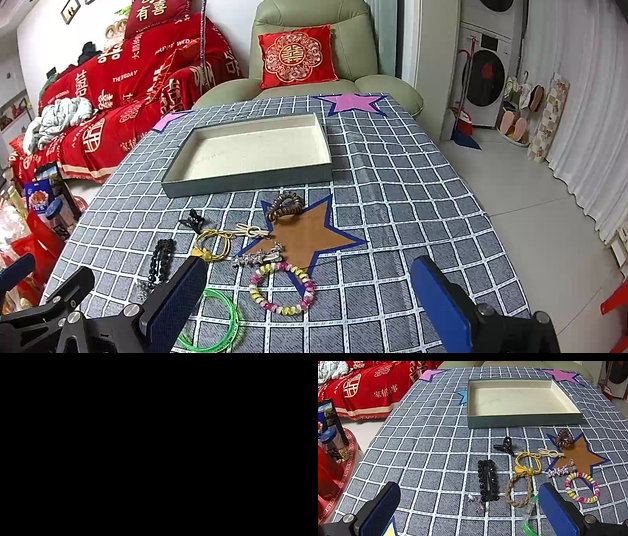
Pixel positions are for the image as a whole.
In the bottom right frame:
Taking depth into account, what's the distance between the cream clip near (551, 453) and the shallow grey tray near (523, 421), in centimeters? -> 9.6 cm.
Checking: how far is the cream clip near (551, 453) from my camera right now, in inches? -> 11.6 in.
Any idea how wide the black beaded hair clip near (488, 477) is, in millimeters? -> 31 mm.
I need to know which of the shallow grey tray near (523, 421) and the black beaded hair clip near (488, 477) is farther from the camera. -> The shallow grey tray.
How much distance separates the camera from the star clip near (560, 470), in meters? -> 0.257 m.
